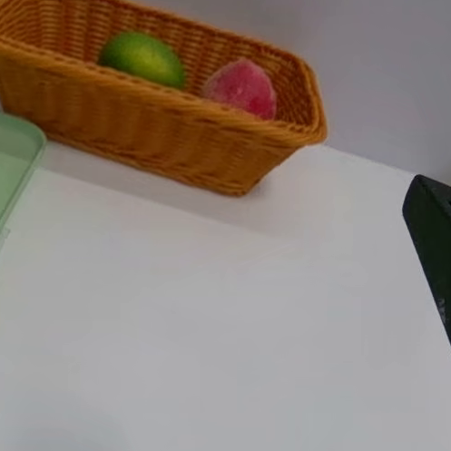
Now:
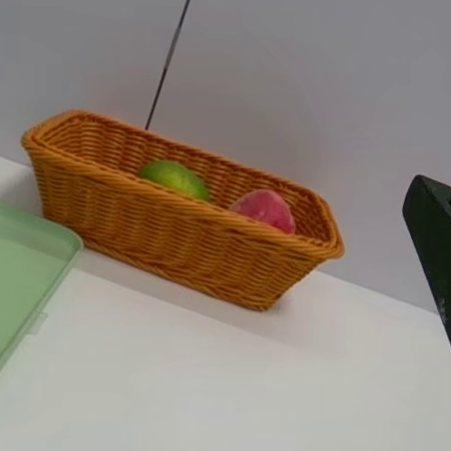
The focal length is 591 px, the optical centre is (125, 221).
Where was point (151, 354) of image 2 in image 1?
[121, 263]
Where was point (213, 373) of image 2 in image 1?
[186, 277]
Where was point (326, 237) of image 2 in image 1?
[308, 117]
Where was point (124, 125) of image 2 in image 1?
out of view
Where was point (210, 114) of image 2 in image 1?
out of view
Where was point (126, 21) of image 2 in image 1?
out of view
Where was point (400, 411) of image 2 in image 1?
[377, 297]
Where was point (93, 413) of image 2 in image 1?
[59, 340]
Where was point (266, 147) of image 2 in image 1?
[246, 6]
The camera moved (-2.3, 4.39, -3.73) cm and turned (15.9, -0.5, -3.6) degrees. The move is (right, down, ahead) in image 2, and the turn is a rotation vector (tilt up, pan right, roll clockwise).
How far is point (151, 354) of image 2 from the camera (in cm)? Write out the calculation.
Match in image 1: (121, 263)
Lens distortion: small
Without the rotation = (121, 263) rotated by (-15.9, 0.5, 3.6) degrees = (118, 435)
Disparity in y = 435 - 354 = 81 px
Pixels from centre = 435 - 221 = 214 px
Depth = (focal length * move down - pixels from centre * move ahead) / disparity = (591 * 4.39 - 214 * (-3.73)) / 81 = (2594.49 - (-798.22)) / 81 = 3392.71 / 81 = 41.9 cm
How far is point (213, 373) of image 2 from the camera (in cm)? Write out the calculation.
Match in image 1: (186, 277)
Lens distortion: small
Without the rotation = (186, 277) rotated by (-15.9, 0.5, 3.6) degrees = (186, 456)
Disparity in y = 456 - 373 = 83 px
Pixels from centre = 456 - 221 = 235 px
Depth = (focal length * move down - pixels from centre * move ahead) / disparity = (591 * 4.39 - 235 * (-3.73)) / 83 = (2594.49 - (-876.55)) / 83 = 3471.04 / 83 = 41.8 cm
